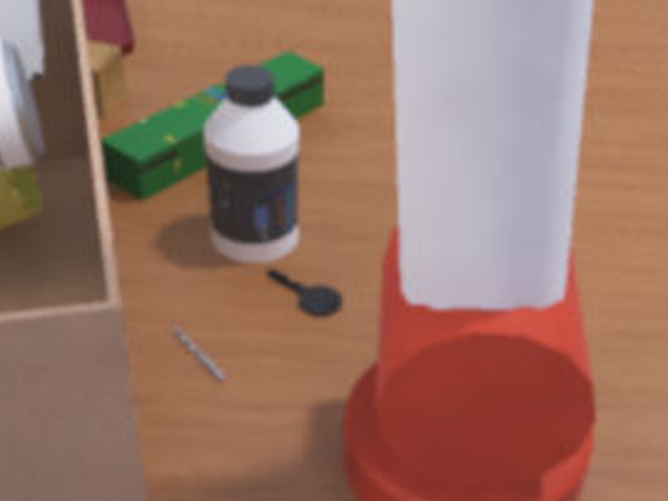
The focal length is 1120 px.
Q1. Where along the depth axis is pixel (395, 320), counting from the camera in centimeters? Digits only.
A1. 54.0

Q2. Work out how far pixel (464, 252) is from the camera's viewpoint. In centimeters, please. Digits only.
A2. 49.2

Q3. Give the 3D distance separating the key at (310, 297) and pixel (395, 320). In centimeters, please. Digits only.
A3. 19.9

Q4. Is the box at (178, 130) less than 40 centimetres out from the lens? (yes/no)
A4. No

